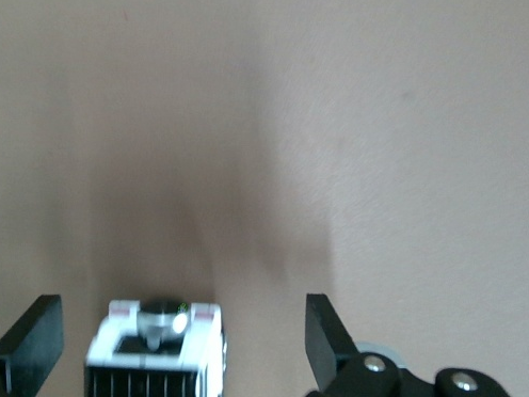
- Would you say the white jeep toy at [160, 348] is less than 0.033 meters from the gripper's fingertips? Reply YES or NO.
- YES
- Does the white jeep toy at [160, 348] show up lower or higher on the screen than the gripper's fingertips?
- lower
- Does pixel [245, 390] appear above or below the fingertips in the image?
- below
